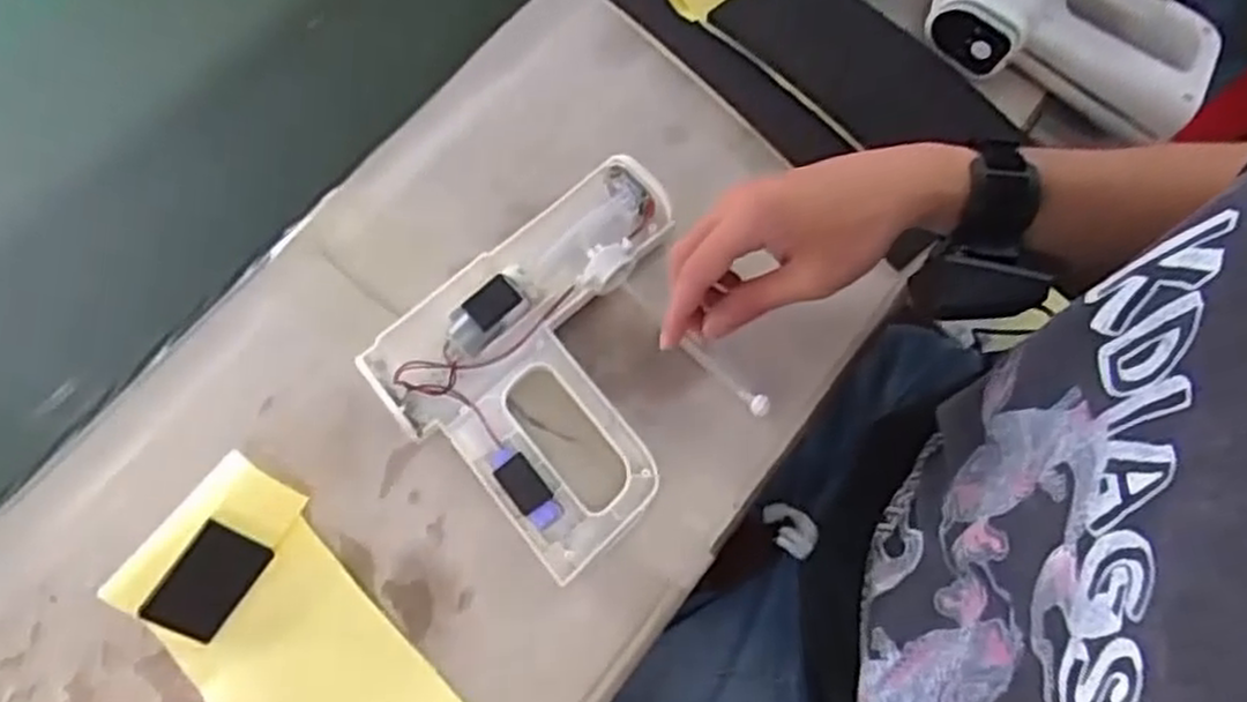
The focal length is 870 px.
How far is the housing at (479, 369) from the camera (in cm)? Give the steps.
Edges: (401, 428), (665, 188)
Physical span ≈ 21.5 cm
Span in pixels = sqrt((665 - 401)^2 + (428 - 188)^2) = 357 px
Distance from the camera = focal length * physical span / span in pixels = 870 * 21.5 / 357 = 52.4 cm
